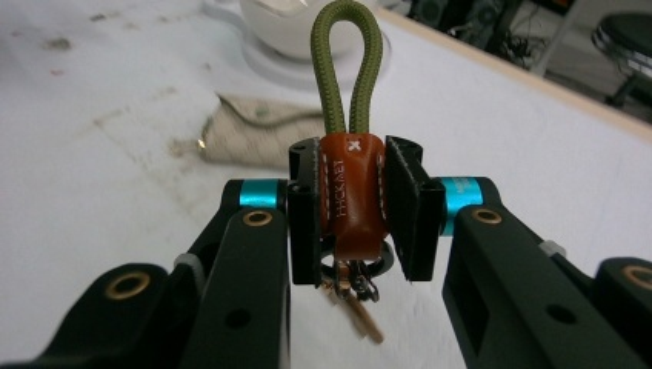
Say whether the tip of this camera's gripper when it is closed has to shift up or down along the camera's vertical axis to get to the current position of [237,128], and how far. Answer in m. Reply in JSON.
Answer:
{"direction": "up", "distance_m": 0.047}

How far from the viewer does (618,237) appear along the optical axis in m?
0.25

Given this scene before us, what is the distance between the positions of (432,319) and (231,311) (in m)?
0.17

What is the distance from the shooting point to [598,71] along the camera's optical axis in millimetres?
1660

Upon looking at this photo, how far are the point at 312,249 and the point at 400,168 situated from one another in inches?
1.35

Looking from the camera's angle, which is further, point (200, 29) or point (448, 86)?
point (200, 29)

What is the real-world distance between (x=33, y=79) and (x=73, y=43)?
0.07m

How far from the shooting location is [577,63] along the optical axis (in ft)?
5.55

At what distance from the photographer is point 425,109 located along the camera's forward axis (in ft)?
1.08

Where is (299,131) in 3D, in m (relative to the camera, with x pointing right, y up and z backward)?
(-0.020, 0.039, -0.249)

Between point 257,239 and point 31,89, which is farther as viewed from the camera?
point 31,89

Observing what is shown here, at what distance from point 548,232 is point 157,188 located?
28.5 cm

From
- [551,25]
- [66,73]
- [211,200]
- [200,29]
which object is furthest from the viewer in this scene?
[551,25]

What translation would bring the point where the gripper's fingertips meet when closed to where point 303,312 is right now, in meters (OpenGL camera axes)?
(-0.021, -0.067, -0.078)

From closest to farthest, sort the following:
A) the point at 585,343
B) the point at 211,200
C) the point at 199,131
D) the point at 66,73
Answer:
the point at 585,343
the point at 211,200
the point at 199,131
the point at 66,73

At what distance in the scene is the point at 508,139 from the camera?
310 mm

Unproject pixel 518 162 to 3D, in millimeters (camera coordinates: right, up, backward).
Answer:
(169, 19, -291)

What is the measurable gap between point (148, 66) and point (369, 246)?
1.076ft

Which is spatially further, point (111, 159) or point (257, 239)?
point (111, 159)

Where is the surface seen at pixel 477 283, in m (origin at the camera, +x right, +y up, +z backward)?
(0.029, -0.019, -0.064)

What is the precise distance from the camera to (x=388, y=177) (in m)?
0.11

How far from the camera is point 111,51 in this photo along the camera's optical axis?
0.35 m

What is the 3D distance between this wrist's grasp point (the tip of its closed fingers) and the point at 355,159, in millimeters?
15

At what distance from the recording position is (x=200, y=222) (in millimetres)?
223

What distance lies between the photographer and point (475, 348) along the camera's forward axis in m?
0.07

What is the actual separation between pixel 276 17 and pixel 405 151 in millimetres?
233

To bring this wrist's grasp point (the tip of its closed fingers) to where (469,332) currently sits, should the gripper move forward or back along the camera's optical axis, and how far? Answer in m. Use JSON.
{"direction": "back", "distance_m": 0.043}
